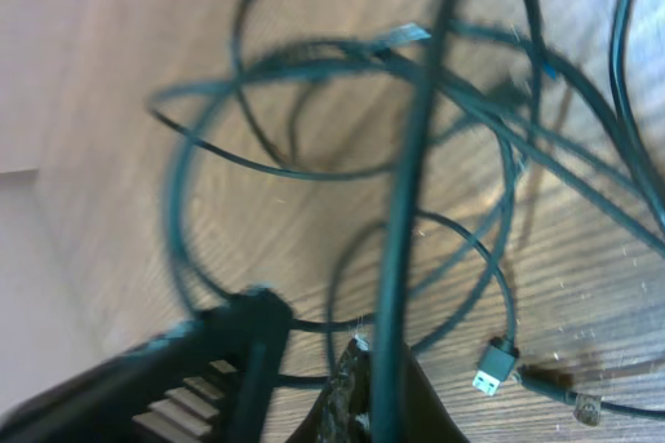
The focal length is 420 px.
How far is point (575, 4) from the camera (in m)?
0.158
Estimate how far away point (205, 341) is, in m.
0.115
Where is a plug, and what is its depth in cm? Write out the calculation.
Position in the image: (500, 357)
Edges: (482, 360), (509, 374)
Size in pixels = sqrt((509 - 482)^2 + (374 - 360)^2) = 30 px
Actual size: about 1.5 cm
Distance from the camera = focal length * actual size / size in pixels = 420 * 1.5 / 30 = 21.0 cm
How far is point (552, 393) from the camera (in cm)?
19.9
